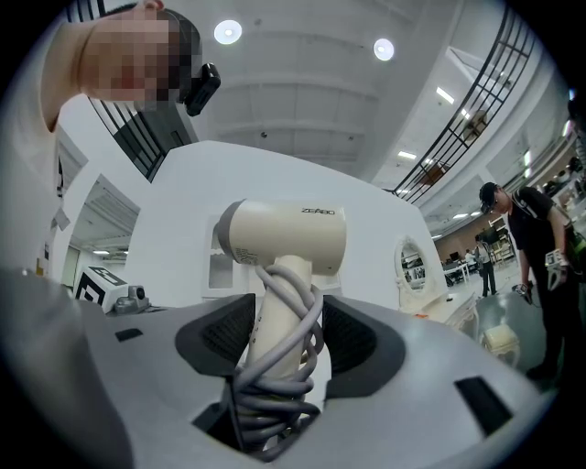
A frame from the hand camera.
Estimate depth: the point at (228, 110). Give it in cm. Around 316.5 centimetres.
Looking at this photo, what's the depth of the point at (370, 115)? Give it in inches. Around 137.2 inches.
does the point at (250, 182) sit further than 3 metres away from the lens No.
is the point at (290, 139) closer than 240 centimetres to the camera No.
